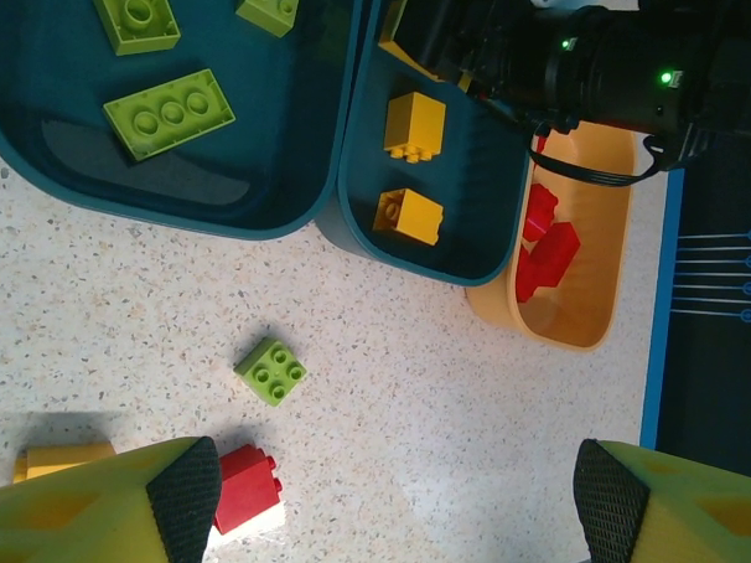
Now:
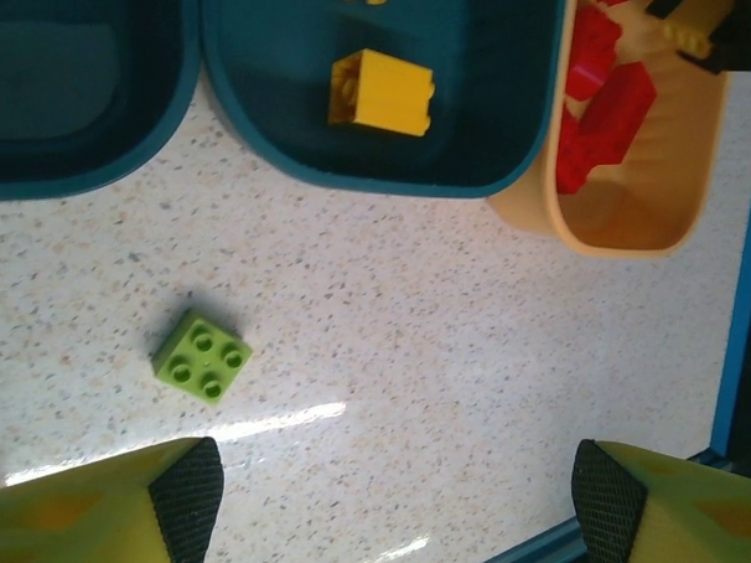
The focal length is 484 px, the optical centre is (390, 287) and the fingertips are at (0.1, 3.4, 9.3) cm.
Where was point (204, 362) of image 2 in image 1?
[275, 372]
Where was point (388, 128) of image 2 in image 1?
[414, 236]
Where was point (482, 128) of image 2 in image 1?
[469, 247]
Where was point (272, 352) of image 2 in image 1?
[311, 381]
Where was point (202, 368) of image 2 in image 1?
[273, 377]
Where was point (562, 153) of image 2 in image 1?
[518, 271]
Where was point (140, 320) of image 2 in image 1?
[234, 338]
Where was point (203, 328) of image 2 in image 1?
[281, 347]
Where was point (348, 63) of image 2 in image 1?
[393, 195]
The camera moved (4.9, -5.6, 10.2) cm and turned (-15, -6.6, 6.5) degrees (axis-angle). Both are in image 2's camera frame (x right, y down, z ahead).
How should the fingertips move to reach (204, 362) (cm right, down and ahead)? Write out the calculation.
In image 1: (275, 372)
Lens distortion: small
With the camera's turn undone = (275, 372) rotated by (15, 6.6, -6.5) degrees = (337, 253)
Disparity in x = 337 - 204 = 133 px
Pixels from centre = 337 - 390 = -53 px
Depth = (focal length × move right - pixels from centre × move ahead) / disparity = (484 × 4.9 - (-53) × 10.2) / 133 = (2371.6 - (-540.6)) / 133 = 2912.2 / 133 = 21.9 cm
Right of the camera = (x - centre x) × depth / focal length = (204 - 390) × 21.9 / 484 = -8.4 cm
Down from the camera = (y - centre y) × depth / focal length = (362 - 287) × 21.9 / 484 = 3.4 cm
From the fingertips = (right, down, depth) - fingertips = (-8.4, 3.4, 21.9) - (0.1, 3.4, 9.3) = (-8.5, 0.0, 12.6) cm
Between the fingers? no
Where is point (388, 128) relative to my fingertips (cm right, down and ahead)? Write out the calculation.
In image 1: (414, 236)
Lens distortion: small
With the camera's turn undone = (414, 236) rotated by (15, 6.6, -6.5) degrees = (460, 94)
Disparity in x = 460 - 388 = 72 px
Pixels from centre = 460 - 390 = 70 px
Depth = (focal length × move right - pixels from centre × move ahead) / disparity = (484 × 4.9 - 70 × 10.2) / 72 = (2371.6 - 714) / 72 = 1657.6 / 72 = 23.0 cm
Right of the camera = (x - centre x) × depth / focal length = (388 - 390) × 23.0 / 484 = -0.1 cm
Down from the camera = (y - centre y) × depth / focal length = (128 - 287) × 23.0 / 484 = -7.6 cm
From the fingertips = (right, down, depth) - fingertips = (-0.1, -7.6, 23.0) - (0.1, 3.4, 9.3) = (-0.2, -11.0, 13.7) cm
Between the fingers? no
